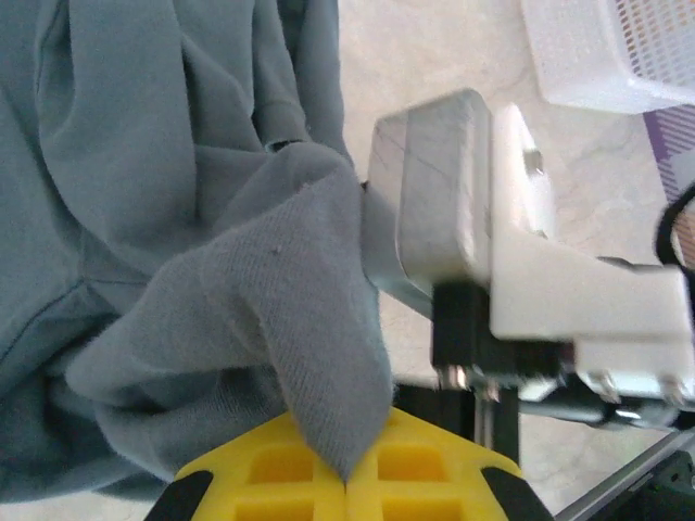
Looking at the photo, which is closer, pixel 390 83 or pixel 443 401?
pixel 443 401

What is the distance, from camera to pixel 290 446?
7.1cm

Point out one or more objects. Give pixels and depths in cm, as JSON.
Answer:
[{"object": "t-shirt", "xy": [272, 315], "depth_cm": 6.8}]

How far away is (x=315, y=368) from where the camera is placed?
6.7 cm

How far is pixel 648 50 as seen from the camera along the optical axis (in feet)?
1.881

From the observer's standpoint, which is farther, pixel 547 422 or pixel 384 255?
pixel 547 422

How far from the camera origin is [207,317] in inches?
3.09

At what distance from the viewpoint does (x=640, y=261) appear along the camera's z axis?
1.761ft

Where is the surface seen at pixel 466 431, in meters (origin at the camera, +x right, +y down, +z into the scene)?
(0.036, 0.049, 0.123)

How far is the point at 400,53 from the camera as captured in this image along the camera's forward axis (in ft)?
1.325

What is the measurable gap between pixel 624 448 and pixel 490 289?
515mm

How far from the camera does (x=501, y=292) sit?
0.073 metres

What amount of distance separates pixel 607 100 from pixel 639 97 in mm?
32

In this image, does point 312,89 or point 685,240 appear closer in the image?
point 312,89

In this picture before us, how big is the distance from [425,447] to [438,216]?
39mm

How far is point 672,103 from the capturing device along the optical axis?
18.14 inches

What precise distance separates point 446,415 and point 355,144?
0.908ft

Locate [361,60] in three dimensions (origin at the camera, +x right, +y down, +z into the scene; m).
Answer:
(0.018, -0.181, 0.380)
